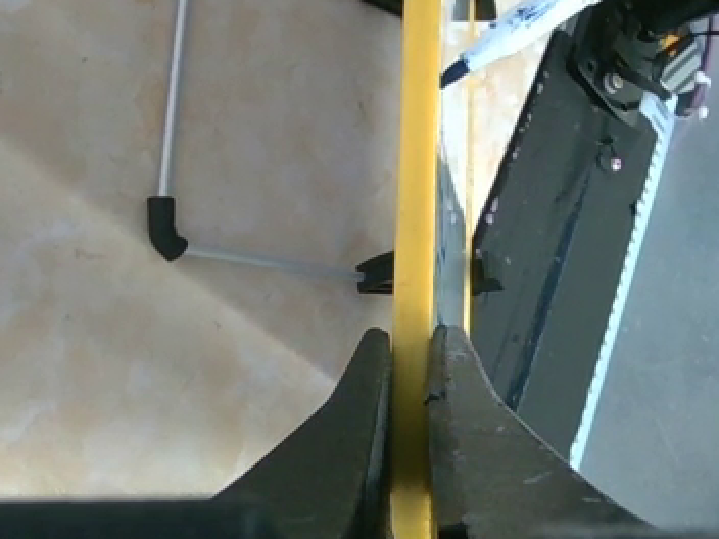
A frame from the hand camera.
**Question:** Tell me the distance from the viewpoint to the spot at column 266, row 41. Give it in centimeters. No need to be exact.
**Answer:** Roughly 39 cm from the viewpoint.

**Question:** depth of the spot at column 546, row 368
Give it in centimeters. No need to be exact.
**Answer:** Looks like 49 cm.

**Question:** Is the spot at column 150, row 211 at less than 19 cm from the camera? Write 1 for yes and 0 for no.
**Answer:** 0

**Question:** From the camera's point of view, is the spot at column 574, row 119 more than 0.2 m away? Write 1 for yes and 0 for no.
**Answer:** 1

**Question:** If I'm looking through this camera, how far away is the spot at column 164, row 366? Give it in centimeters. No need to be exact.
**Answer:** It's about 34 cm away.

